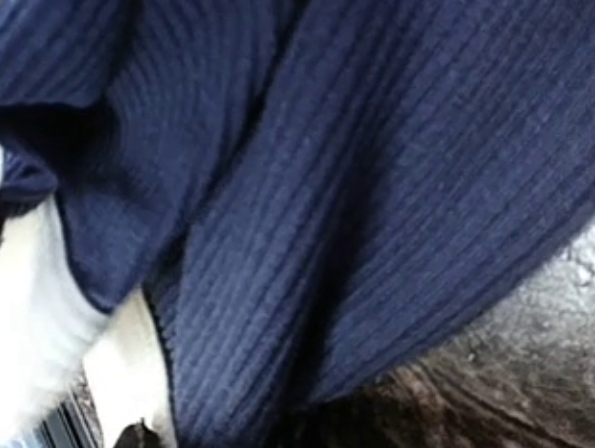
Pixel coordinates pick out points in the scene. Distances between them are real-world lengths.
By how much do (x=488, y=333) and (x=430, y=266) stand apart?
0.039ft

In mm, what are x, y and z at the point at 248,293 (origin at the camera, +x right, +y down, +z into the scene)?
(-5, 8, 73)

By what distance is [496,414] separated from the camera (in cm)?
7.1

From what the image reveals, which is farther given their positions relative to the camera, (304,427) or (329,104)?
(304,427)

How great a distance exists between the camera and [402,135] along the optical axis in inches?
2.48

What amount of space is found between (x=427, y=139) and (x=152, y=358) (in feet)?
0.182

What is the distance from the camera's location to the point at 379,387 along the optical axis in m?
0.085

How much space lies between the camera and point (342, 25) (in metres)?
0.061

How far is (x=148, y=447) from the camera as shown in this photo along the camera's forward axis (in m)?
0.084

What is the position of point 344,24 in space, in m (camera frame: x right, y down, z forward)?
(0.005, -0.019, 0.061)

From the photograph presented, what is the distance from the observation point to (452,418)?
0.250 ft

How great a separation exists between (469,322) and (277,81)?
0.111 ft

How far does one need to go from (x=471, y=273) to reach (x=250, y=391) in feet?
0.099

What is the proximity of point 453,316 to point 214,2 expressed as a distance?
0.134 feet

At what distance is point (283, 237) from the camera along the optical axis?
6.9 cm

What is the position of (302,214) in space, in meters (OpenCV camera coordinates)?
(0.000, -0.001, 0.068)

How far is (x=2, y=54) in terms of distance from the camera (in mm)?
74

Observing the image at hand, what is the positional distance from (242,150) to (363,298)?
2.1 cm

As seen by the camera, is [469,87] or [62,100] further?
[62,100]

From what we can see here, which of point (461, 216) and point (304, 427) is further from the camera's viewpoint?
point (304, 427)

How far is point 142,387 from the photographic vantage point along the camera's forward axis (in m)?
0.098
